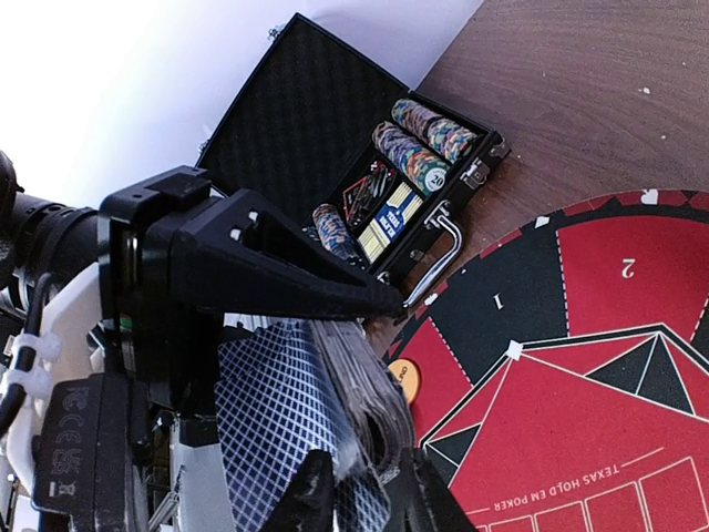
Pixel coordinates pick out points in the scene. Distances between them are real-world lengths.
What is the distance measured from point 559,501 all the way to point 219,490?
57.8cm

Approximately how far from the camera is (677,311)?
17.5 centimetres

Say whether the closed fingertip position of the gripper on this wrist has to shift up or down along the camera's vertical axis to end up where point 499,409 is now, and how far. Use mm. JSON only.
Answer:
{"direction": "down", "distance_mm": 55}

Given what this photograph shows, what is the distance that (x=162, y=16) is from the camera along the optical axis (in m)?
0.428

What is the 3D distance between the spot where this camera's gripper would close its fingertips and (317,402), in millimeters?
22

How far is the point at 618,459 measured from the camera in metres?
0.170

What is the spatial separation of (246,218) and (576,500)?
9.76 inches

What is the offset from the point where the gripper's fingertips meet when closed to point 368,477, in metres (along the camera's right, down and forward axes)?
(0.001, 0.002, -0.003)

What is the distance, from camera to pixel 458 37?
508 millimetres

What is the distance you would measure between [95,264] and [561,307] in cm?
27.6

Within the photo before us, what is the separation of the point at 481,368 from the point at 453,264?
0.109m

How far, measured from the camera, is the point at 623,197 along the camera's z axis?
9.13 inches

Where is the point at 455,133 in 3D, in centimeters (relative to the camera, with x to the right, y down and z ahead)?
(9.6, -12.9, 35.4)

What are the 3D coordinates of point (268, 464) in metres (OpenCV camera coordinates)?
(-0.026, 0.058, 0.095)

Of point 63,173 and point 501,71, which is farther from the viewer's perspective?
point 63,173

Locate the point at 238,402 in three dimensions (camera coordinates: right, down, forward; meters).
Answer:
(-0.041, 0.047, 0.116)

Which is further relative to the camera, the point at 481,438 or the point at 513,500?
the point at 481,438

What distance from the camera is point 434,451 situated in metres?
0.282

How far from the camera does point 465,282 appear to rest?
0.330 meters

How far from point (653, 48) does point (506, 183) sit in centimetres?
20.6

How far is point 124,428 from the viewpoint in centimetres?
6.5

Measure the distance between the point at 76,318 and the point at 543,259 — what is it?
0.294m

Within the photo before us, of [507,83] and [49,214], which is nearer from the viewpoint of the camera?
[49,214]

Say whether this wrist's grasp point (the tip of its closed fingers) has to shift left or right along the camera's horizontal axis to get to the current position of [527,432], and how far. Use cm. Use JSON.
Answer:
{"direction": "right", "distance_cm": 11.6}

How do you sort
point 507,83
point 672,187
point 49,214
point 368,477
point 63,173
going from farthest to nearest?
point 63,173 → point 507,83 → point 672,187 → point 49,214 → point 368,477

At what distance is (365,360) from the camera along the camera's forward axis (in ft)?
0.354

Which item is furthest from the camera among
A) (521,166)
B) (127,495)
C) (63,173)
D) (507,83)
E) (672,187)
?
(63,173)
